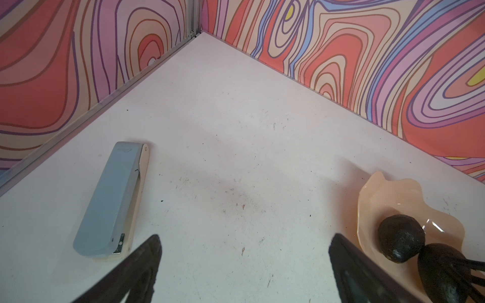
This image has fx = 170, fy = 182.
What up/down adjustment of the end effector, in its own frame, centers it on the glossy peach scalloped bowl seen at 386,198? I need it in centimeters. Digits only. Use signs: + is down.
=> 16.1
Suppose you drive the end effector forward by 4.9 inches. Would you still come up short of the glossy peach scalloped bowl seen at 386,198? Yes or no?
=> Yes
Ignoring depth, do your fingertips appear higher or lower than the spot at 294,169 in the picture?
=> Lower
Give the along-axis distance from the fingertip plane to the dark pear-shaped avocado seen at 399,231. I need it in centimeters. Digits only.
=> 14.1
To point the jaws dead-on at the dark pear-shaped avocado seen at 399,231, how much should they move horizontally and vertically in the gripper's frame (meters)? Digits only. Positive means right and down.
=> [0.279, 0.169]
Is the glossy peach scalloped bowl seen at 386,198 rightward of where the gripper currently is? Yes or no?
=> Yes
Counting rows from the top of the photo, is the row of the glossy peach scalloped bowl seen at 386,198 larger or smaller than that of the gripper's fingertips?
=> Smaller
